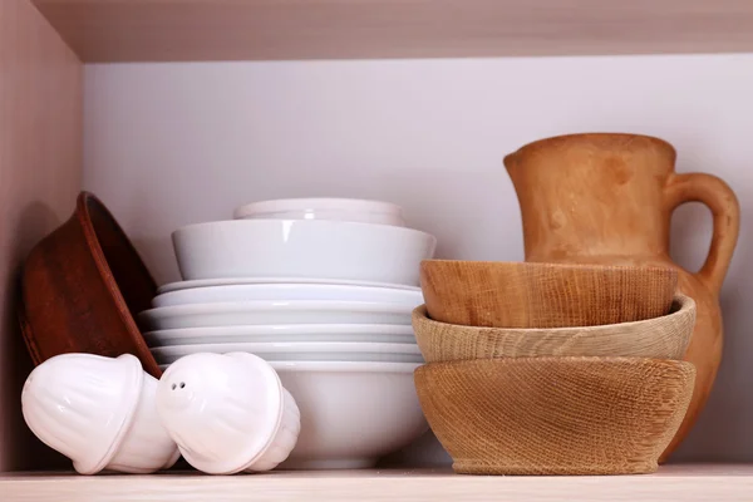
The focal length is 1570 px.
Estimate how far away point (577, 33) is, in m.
1.25
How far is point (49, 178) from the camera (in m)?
1.18
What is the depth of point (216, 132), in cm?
130.4
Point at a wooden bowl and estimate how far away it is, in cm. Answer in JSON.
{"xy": [555, 413], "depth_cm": 94.5}
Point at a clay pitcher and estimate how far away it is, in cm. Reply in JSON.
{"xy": [628, 222], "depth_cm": 112.1}
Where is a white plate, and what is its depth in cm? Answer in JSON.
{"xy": [272, 315], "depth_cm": 105.3}
